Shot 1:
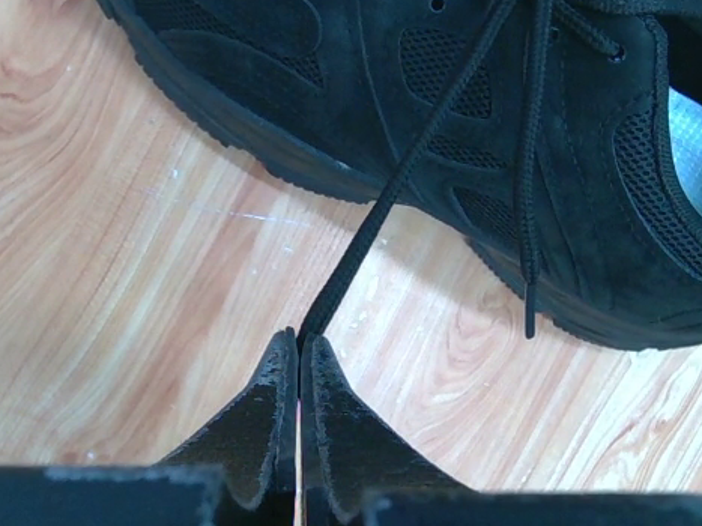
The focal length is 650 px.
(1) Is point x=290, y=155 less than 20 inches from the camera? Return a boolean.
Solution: true
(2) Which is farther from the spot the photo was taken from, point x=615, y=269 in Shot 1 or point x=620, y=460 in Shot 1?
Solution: point x=620, y=460 in Shot 1
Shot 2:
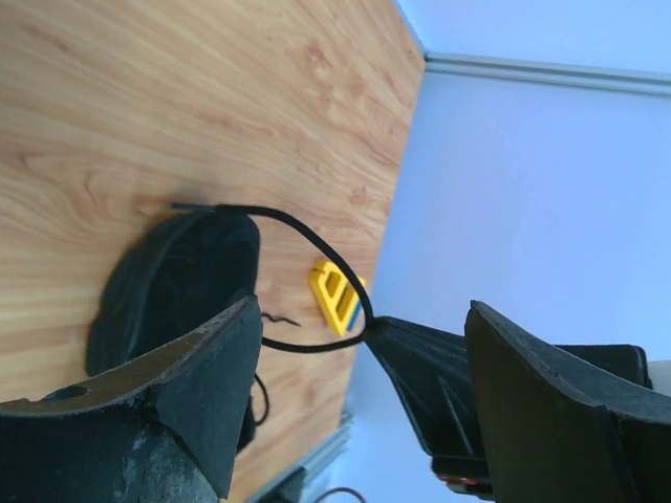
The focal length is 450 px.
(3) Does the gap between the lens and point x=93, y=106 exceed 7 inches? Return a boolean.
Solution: true
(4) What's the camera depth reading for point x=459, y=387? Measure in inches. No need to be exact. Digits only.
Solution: 8
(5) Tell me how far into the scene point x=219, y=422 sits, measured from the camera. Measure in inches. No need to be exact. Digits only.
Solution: 4
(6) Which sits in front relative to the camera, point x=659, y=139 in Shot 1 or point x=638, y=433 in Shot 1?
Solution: point x=659, y=139 in Shot 1
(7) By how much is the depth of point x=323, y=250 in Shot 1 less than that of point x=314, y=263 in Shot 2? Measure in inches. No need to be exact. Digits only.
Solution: 15
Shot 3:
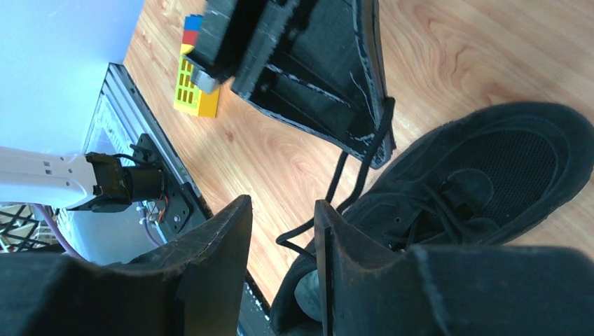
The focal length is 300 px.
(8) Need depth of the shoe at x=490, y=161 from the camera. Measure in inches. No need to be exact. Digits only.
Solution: 8
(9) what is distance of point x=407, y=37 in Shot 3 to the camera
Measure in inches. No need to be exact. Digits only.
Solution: 11
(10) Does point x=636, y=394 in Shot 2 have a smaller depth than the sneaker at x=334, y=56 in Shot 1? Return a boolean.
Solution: true
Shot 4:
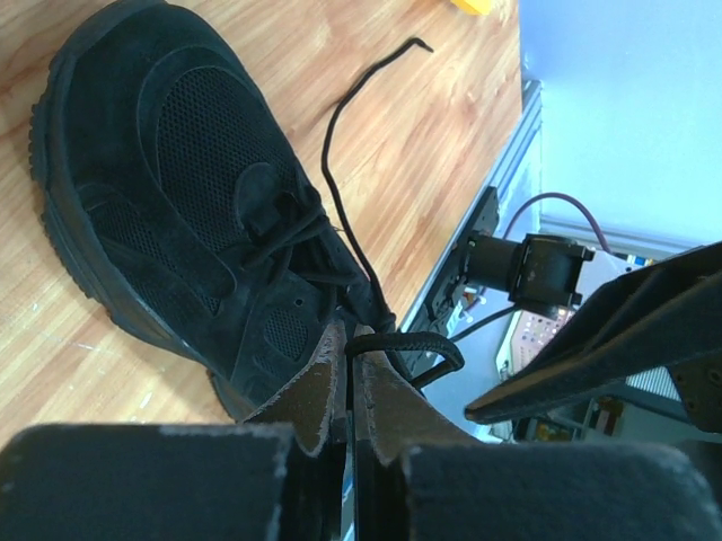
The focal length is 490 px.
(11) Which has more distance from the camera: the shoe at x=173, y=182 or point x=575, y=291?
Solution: point x=575, y=291
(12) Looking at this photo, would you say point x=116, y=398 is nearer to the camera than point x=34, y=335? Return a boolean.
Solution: false
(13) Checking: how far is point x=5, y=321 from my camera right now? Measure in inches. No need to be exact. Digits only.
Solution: 8
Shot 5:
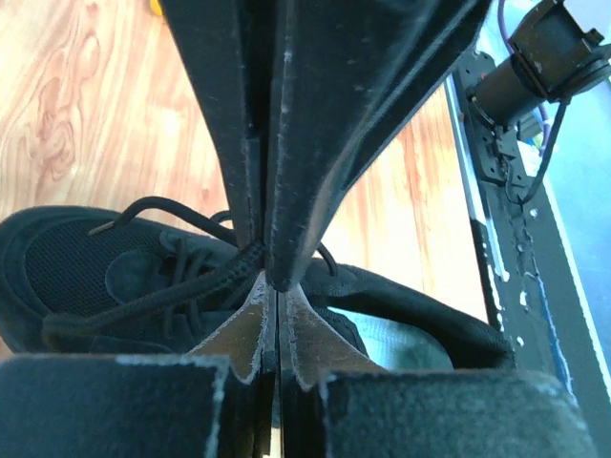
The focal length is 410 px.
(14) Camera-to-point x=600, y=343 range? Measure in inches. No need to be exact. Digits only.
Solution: 17
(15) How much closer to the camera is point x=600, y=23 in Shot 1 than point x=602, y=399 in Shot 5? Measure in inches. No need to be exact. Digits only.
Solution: 9
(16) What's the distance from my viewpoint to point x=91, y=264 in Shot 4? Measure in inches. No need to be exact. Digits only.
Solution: 8
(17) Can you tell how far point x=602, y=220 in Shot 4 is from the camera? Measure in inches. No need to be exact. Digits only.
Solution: 35
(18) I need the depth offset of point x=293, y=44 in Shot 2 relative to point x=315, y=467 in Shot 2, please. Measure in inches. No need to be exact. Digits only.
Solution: -14
